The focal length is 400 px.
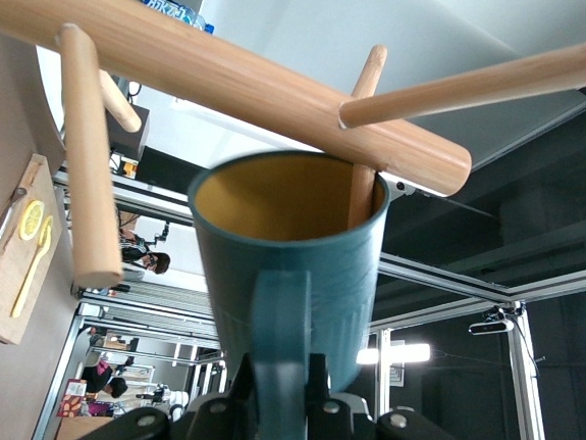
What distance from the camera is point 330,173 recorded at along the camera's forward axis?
18.0 cm

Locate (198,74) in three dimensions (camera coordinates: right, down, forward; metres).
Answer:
(-0.033, -0.050, 0.138)

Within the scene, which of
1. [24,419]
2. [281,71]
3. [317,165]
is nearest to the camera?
[281,71]

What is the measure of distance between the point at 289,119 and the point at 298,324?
0.076 meters

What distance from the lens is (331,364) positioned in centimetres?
15.2

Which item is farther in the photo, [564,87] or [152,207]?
[152,207]

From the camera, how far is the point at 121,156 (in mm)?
812

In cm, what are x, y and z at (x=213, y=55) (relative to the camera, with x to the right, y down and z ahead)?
(-2.7, -5.7, 13.8)

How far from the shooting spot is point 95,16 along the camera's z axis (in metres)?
0.128

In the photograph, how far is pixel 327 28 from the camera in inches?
88.93

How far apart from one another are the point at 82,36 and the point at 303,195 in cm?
10.3

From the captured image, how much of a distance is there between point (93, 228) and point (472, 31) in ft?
8.470

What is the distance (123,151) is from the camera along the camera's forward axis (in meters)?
0.775

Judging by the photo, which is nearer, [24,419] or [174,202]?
[174,202]

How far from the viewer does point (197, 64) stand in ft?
0.450

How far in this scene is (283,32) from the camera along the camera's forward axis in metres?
2.303

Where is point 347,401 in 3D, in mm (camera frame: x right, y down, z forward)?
(17, 59, 125)

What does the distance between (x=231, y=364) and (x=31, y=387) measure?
1272 mm

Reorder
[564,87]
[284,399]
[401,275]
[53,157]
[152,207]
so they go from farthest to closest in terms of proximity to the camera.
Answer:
[401,275] → [152,207] → [53,157] → [284,399] → [564,87]

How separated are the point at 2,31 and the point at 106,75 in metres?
0.034

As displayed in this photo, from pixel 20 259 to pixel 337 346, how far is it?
24.43 inches

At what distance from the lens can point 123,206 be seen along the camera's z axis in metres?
0.750

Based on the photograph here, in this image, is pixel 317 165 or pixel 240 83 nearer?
pixel 240 83
